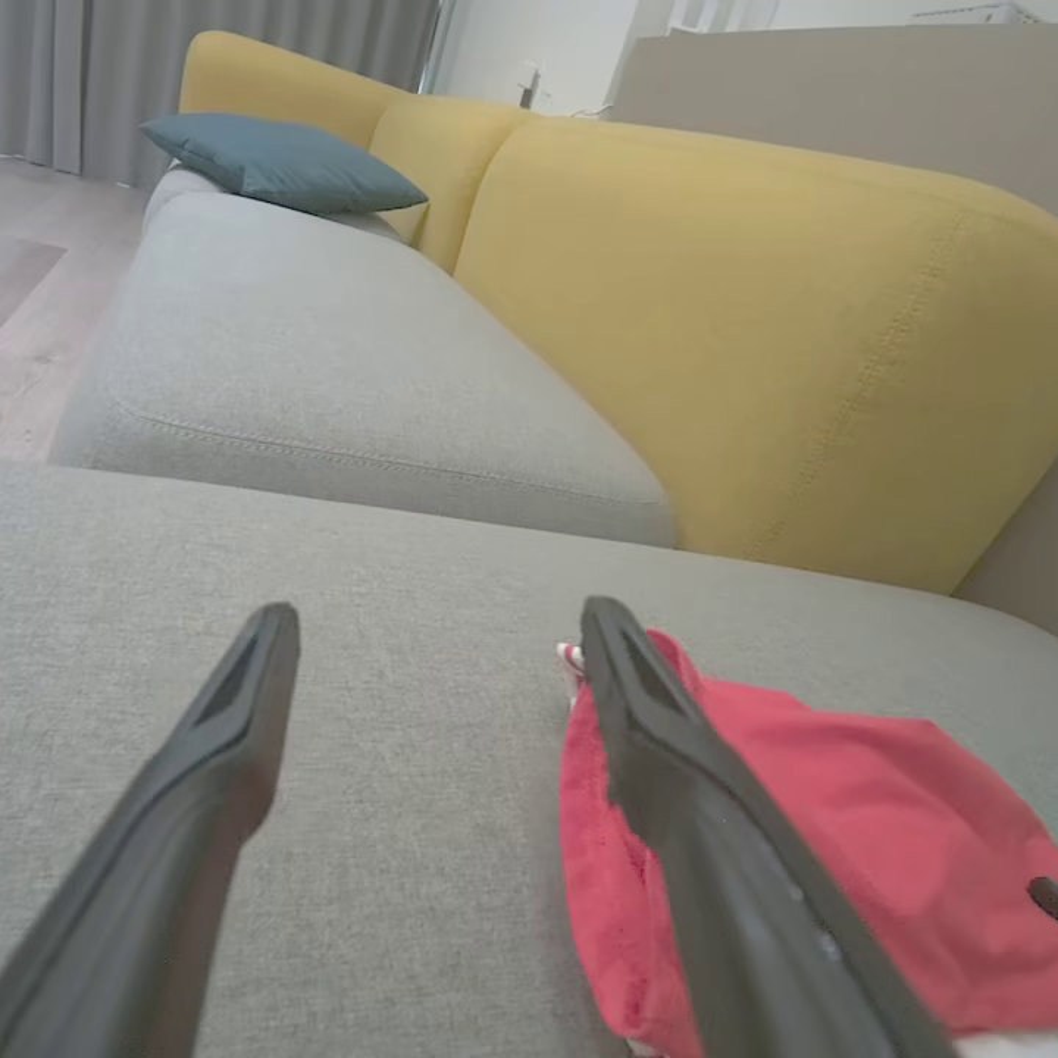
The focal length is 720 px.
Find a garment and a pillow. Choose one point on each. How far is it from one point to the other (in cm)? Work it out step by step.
Garment: at (927, 839), depth: about 23.3 cm
Pillow: at (281, 163), depth: about 145.1 cm
Difference in the image plane: about 102.0 cm
Depth difference = 145.1 - 23.3 = 121.8 cm
Total distance = sqrt(difference in the image plane^2 + depth difference^2) = sqrt(102.0^2 + 121.8^2) = 158.9 cm
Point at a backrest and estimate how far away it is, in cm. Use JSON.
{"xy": [829, 321], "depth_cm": 62.4}
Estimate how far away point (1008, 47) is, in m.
0.800
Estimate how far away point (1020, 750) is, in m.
0.374
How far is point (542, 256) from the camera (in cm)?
114.7
